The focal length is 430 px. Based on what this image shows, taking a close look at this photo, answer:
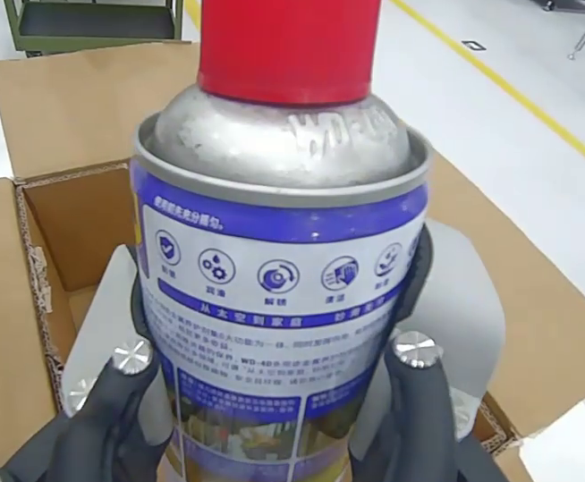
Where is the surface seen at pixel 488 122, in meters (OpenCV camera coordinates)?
(0.957, -0.575, 2.151)

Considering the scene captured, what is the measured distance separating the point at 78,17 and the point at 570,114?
8.222 feet

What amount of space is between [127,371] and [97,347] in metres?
0.011

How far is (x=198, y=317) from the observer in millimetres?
81

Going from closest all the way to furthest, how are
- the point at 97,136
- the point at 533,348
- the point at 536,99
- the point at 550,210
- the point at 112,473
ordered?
1. the point at 112,473
2. the point at 533,348
3. the point at 97,136
4. the point at 550,210
5. the point at 536,99

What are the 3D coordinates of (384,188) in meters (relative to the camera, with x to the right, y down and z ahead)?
(0.015, -0.009, 0.074)

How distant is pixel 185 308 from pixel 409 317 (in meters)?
0.046

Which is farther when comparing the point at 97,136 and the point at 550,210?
the point at 550,210

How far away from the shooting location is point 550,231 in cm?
169.9

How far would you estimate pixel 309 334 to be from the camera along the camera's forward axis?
0.082 metres

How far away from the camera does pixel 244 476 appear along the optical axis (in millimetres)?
103

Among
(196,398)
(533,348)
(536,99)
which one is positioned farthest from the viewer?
(536,99)

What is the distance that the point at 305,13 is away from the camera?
0.068m

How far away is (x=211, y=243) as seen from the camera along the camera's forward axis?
0.235ft

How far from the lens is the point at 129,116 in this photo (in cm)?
35.9

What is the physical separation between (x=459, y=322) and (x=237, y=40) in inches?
2.65

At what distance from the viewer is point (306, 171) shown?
70 millimetres

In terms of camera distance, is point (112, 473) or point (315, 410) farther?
point (315, 410)

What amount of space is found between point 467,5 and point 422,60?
1183 mm

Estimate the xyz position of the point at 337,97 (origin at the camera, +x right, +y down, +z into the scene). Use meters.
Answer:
(0.008, -0.025, 0.076)

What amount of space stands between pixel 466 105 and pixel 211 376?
242.6 cm

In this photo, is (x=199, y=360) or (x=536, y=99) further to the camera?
(x=536, y=99)

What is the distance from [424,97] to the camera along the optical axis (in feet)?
7.164
